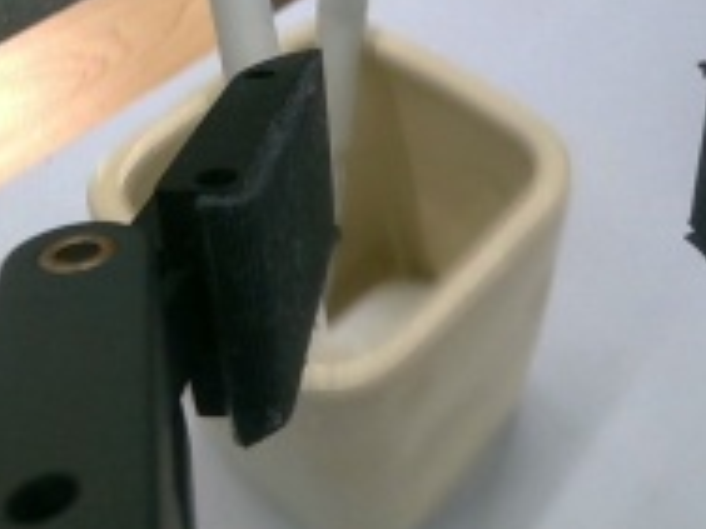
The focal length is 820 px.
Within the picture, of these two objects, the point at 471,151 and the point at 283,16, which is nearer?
the point at 471,151

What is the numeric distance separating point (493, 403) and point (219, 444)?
8.5cm

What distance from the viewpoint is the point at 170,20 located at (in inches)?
15.59

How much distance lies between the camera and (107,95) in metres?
0.368

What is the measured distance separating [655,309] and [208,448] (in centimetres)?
14.8

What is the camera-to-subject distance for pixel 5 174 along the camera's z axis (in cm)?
34.3

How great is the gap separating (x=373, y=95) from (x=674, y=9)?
226 mm

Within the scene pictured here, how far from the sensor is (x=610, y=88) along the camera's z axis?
12.83 inches

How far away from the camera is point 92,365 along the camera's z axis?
2.66 inches

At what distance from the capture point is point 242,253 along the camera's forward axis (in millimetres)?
84

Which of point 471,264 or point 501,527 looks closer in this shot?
point 471,264

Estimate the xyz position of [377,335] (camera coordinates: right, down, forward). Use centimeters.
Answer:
(0.9, 2.3, 26.6)

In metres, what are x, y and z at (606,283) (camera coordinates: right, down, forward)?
(0.087, 0.007, 0.271)

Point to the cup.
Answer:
(418, 309)

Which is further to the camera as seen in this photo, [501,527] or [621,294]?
[621,294]

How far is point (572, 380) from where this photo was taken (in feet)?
0.827

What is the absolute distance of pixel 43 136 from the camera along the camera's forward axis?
1.163ft

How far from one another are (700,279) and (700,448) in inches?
2.44

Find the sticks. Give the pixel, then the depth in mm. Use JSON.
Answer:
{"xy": [339, 1], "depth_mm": 176}
